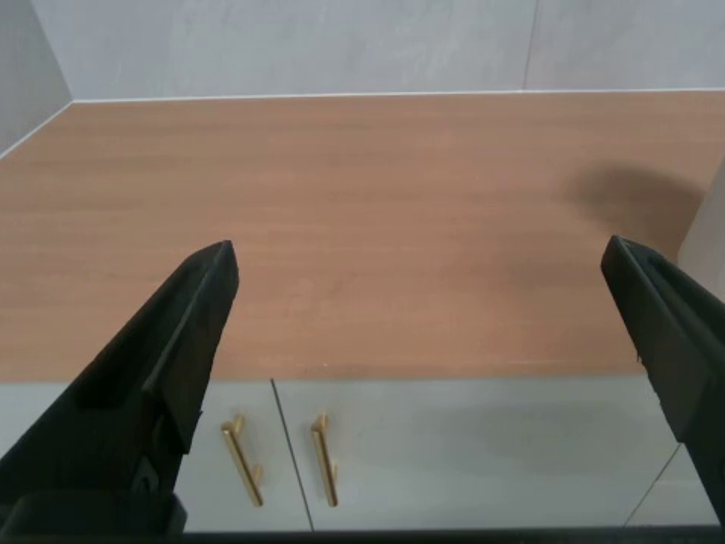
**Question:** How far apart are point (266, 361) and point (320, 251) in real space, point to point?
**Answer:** Approximately 151 mm.

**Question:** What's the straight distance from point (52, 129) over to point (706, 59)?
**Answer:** Approximately 1086 mm.

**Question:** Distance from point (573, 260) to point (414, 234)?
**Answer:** Approximately 163 mm.

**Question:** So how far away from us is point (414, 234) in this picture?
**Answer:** Approximately 522 mm.

